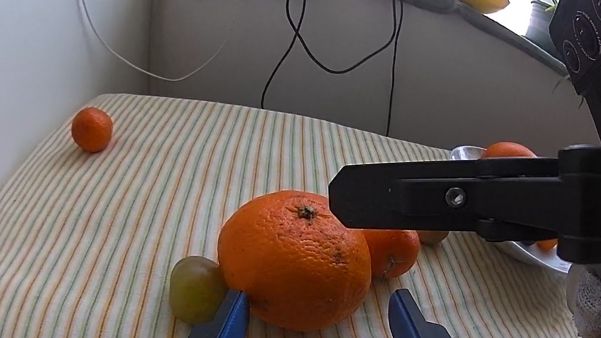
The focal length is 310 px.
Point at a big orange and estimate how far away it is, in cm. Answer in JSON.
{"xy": [301, 268], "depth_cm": 11.8}
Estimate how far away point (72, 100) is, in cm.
24.0
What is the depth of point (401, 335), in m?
0.093
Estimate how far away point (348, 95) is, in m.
0.487
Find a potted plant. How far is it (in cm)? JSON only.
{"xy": [542, 13], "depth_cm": 42.8}
